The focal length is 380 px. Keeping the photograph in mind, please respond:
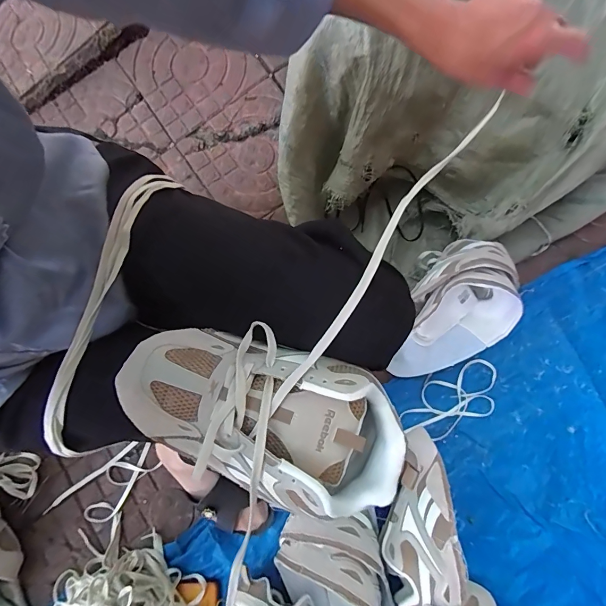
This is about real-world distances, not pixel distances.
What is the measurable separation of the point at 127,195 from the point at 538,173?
2.007ft

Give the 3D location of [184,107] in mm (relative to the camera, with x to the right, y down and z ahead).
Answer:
(-258, -423, 815)

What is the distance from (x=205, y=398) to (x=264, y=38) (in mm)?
308

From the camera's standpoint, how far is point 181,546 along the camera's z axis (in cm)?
62.0

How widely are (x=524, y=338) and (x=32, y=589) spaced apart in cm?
95.8

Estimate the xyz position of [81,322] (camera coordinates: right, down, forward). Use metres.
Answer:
(-0.205, 0.018, 0.347)

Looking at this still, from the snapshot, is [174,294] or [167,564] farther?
[167,564]

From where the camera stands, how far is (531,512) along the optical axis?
64.5cm

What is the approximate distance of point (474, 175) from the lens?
637 millimetres

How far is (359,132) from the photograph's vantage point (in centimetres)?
56.9

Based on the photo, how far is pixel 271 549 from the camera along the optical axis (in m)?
0.627

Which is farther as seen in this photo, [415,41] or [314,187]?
[314,187]

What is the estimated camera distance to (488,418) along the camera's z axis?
68.3cm

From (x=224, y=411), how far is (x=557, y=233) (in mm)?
726

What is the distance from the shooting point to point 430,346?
0.698m

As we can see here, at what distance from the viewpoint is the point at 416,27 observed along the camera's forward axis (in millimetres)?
291

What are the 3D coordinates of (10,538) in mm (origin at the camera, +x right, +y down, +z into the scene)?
(-475, 383, 612)

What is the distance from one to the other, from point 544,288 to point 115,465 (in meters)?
0.857

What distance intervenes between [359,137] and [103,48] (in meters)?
0.646

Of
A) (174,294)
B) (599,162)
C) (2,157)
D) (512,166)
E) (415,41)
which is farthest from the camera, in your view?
(512,166)

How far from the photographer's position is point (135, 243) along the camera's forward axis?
383mm

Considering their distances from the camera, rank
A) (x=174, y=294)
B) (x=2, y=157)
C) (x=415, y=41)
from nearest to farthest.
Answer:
(x=2, y=157) → (x=415, y=41) → (x=174, y=294)

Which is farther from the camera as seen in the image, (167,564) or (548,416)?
(548,416)
